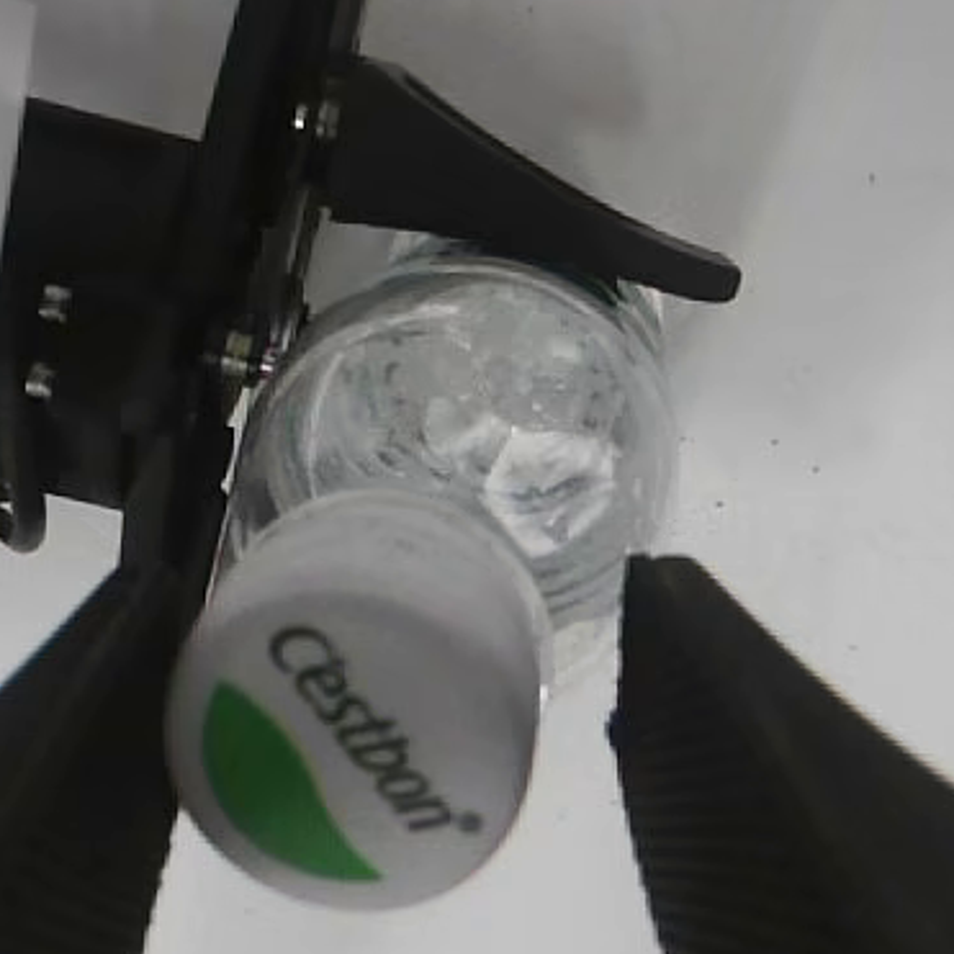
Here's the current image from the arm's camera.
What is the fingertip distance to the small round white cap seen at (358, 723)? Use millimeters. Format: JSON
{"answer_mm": 49}
